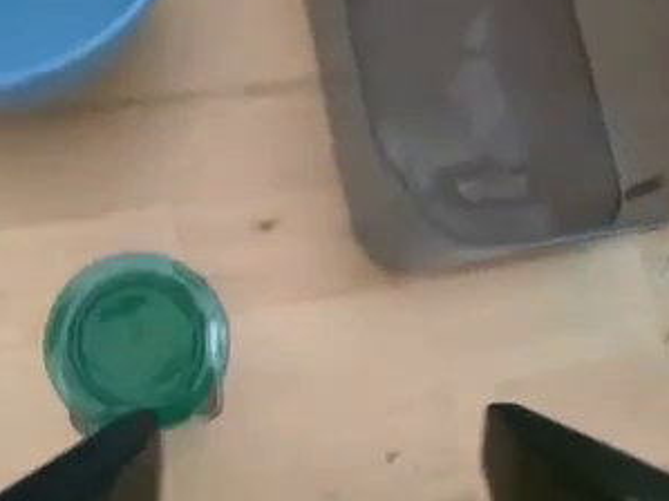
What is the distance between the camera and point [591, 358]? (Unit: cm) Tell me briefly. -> The depth is 31.3cm.
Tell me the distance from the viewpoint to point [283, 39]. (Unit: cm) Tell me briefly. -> 31.0cm.
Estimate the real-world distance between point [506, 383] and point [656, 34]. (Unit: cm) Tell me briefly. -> Looks like 15.5cm.
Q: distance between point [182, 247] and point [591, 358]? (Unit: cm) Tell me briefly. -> 17.5cm or so.
